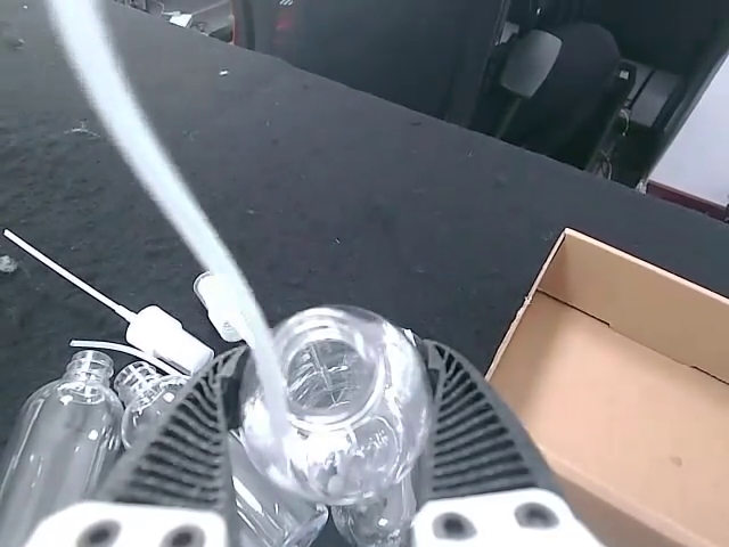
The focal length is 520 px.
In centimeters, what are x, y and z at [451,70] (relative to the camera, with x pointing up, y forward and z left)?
(24.7, 64.5, -11.6)

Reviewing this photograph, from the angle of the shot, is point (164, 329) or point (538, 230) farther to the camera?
point (538, 230)

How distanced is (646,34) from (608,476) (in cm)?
138.7

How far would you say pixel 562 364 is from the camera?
28.9 cm

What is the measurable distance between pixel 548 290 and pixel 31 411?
0.274 meters

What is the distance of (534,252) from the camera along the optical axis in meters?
0.345

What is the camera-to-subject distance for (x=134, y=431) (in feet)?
0.695

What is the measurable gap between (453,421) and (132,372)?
0.177m

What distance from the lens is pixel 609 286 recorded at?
29.6 centimetres

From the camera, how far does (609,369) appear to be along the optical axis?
0.949ft

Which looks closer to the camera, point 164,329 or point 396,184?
point 164,329

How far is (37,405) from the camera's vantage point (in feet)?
0.660

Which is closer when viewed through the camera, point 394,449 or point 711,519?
point 394,449

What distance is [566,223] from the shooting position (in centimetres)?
36.6

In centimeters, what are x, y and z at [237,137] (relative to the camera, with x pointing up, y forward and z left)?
(10.0, 39.2, 9.1)

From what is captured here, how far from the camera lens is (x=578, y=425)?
0.264 m

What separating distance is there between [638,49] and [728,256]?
47.18 inches

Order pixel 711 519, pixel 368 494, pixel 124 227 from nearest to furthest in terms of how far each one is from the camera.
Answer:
pixel 368 494, pixel 711 519, pixel 124 227

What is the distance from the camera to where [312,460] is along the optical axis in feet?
0.356

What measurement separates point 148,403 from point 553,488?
18.0cm

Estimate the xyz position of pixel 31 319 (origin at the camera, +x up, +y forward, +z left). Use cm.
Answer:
(-2.6, 27.1, 17.0)

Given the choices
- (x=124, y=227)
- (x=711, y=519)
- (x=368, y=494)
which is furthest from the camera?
(x=124, y=227)
